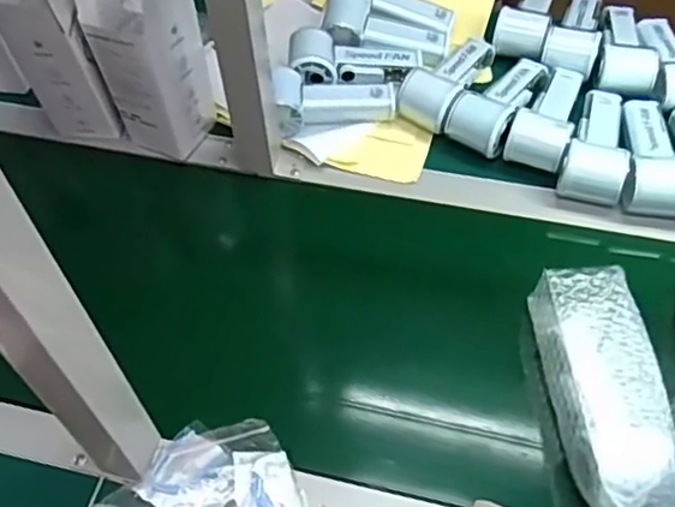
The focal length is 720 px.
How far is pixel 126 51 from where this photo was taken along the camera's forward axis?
672 millimetres

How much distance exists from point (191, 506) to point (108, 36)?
44.3cm

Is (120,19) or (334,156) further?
(334,156)

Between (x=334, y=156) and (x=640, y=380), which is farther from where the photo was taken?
(x=334, y=156)

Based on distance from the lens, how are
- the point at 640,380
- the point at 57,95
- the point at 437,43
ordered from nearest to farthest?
the point at 640,380
the point at 57,95
the point at 437,43

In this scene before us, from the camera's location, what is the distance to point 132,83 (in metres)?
0.71

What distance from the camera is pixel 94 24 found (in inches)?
26.97

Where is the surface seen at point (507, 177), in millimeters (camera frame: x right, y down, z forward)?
(179, -81, 755)

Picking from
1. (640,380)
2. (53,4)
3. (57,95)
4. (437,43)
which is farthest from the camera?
(437,43)

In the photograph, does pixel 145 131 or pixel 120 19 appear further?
pixel 145 131

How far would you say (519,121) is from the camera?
72.4cm

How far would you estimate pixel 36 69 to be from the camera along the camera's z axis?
0.71m

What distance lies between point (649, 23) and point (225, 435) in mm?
679

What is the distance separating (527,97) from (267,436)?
46.3cm

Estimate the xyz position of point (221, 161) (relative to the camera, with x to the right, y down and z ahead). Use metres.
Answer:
(-0.128, -0.101, 0.787)

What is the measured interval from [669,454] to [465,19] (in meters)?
0.57

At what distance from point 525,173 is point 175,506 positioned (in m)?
0.47

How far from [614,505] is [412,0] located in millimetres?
604

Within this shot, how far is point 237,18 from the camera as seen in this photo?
0.61 m

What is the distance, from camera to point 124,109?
2.482ft

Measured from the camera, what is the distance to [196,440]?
587 millimetres

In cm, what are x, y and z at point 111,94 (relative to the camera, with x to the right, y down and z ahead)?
(-23.5, -16.5, 74.2)

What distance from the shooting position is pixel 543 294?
2.044 feet
